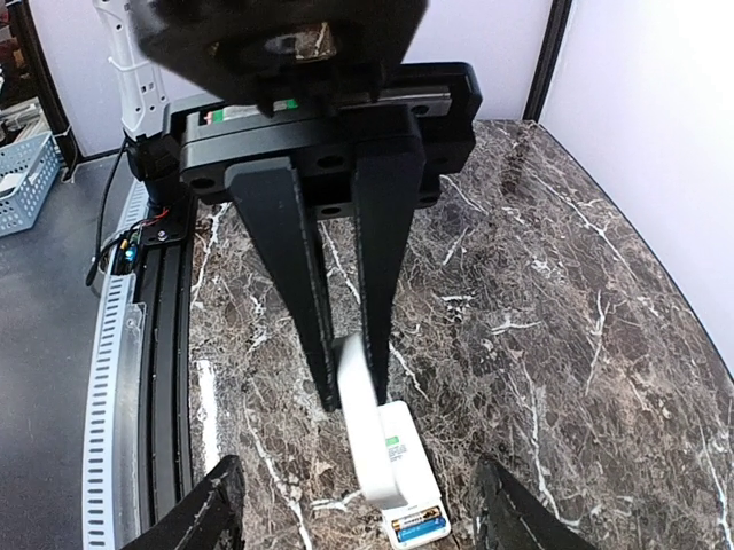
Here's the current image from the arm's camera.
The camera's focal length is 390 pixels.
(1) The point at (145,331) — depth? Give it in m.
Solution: 0.413 m.
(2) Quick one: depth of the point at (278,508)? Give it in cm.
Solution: 30.7 cm.
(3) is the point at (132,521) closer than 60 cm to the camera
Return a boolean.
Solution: True
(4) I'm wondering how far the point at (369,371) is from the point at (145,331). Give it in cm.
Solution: 39.0 cm.
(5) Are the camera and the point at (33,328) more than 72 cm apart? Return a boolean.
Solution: False
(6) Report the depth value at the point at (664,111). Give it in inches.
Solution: 18.4 in.
